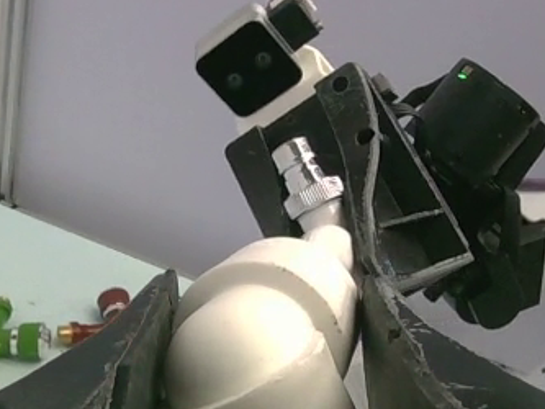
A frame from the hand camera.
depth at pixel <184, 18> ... 33.2 inches
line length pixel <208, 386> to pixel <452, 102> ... 10.5 inches
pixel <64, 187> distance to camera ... 38.7 inches
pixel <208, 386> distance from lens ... 4.4 inches
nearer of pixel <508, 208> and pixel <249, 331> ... pixel <249, 331>
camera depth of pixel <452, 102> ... 13.4 inches
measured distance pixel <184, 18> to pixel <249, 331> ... 30.8 inches
